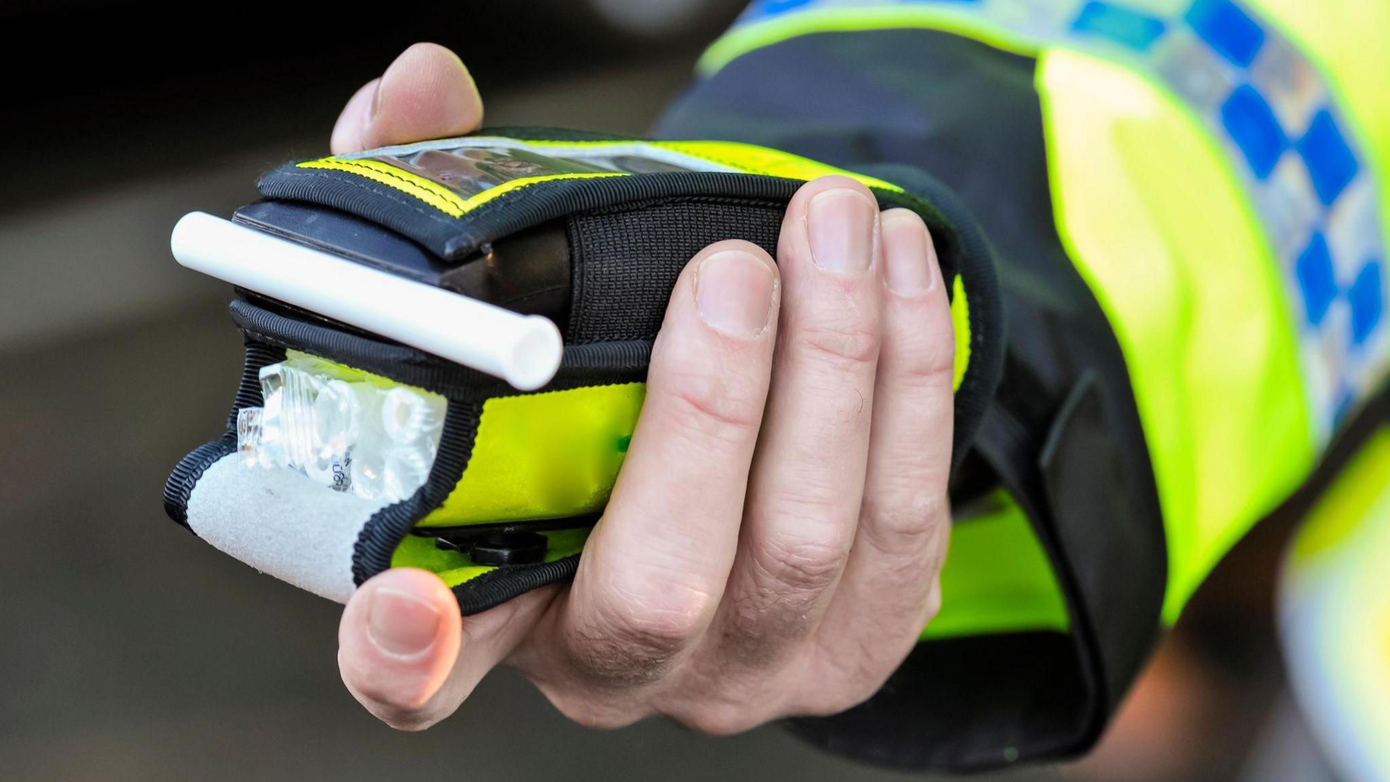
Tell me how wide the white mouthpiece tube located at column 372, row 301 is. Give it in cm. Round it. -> The breadth of the white mouthpiece tube located at column 372, row 301 is about 1 cm.
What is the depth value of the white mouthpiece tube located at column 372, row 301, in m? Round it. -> The white mouthpiece tube located at column 372, row 301 has a depth from the camera of 0.29 m.
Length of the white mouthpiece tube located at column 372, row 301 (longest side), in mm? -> The longest side of the white mouthpiece tube located at column 372, row 301 is approximately 64 mm.
